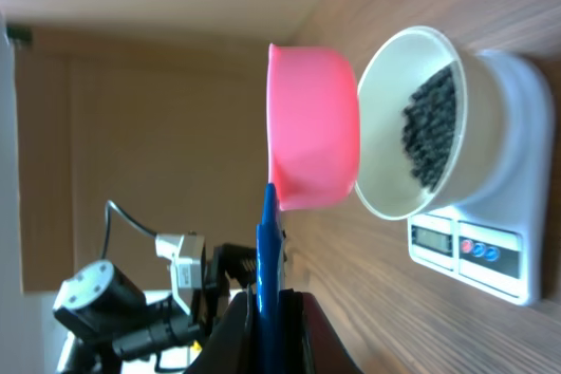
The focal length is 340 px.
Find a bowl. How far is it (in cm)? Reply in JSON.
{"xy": [418, 52], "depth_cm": 31.4}
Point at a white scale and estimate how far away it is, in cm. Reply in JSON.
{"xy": [474, 240], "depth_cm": 31.5}
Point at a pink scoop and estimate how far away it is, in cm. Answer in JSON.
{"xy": [313, 98], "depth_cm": 12.7}
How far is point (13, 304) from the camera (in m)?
1.056
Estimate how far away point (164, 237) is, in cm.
36.0
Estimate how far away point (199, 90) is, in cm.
101.8
